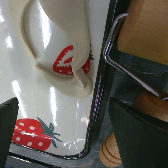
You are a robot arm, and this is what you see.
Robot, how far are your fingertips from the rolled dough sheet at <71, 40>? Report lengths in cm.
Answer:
5.8 centimeters.
